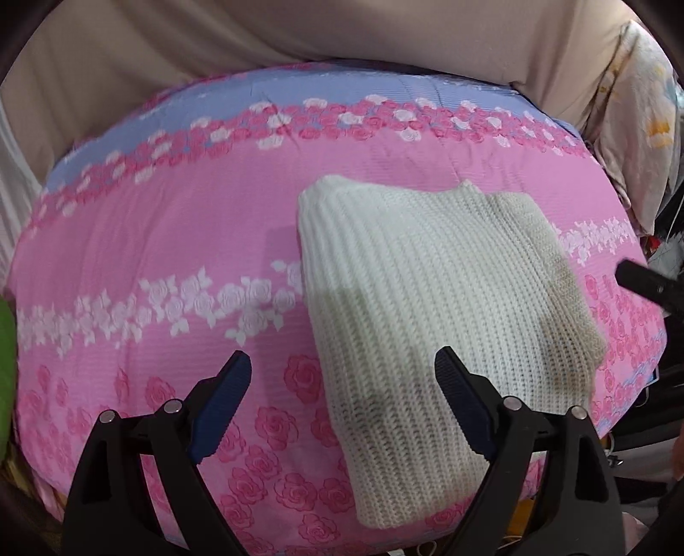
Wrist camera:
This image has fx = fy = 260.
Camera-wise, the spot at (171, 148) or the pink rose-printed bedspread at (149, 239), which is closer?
The pink rose-printed bedspread at (149, 239) is closer to the camera.
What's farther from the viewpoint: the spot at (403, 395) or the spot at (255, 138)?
The spot at (255, 138) is the farther one.
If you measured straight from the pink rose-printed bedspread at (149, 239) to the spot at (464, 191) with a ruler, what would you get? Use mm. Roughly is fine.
About 332mm apart.
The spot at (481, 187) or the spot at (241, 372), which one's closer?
The spot at (241, 372) is closest.
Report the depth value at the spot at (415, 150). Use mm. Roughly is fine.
About 311mm.
